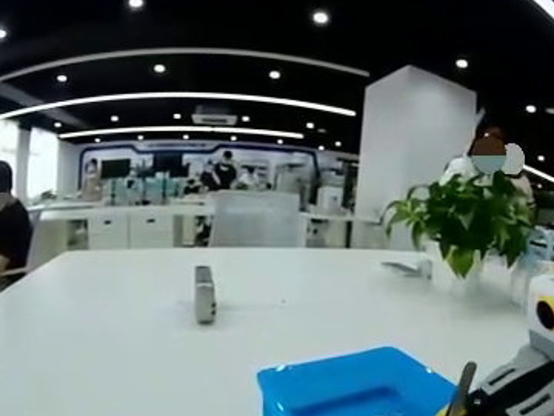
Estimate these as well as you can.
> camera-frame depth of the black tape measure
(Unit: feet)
Black tape measure not visible
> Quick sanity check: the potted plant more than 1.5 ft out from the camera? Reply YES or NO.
YES
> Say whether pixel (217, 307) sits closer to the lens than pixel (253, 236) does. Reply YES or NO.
YES
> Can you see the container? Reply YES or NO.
YES
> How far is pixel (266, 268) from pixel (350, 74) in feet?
Approx. 12.9 ft
